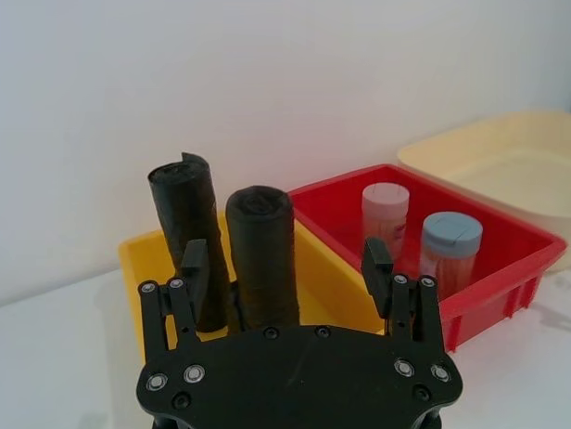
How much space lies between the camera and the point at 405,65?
56.1cm

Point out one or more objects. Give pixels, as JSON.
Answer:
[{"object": "yellow bin", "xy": [135, 262]}, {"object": "slimmer black roll", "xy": [185, 229]}, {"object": "garbage bag", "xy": [261, 257]}]

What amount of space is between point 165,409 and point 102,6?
1.217 feet

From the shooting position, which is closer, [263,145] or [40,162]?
[40,162]

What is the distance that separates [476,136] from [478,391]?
1.580ft

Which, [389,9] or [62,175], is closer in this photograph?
[62,175]

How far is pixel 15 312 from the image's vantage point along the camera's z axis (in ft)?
1.194

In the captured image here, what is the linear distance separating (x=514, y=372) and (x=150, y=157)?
1.366ft

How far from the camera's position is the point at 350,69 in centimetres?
51.4

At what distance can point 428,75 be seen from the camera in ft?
1.949

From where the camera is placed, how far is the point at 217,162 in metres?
0.460

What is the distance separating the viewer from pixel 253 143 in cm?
47.8

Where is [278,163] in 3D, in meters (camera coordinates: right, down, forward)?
(-0.010, -0.071, 0.512)

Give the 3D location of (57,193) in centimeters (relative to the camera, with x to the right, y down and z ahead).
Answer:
(-23.2, -2.1, 36.6)

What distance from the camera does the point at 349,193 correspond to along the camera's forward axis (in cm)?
48.9

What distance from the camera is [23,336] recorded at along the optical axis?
1.102ft

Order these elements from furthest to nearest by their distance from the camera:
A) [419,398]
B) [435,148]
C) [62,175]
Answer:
[435,148]
[62,175]
[419,398]

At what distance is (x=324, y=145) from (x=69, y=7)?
0.347 metres
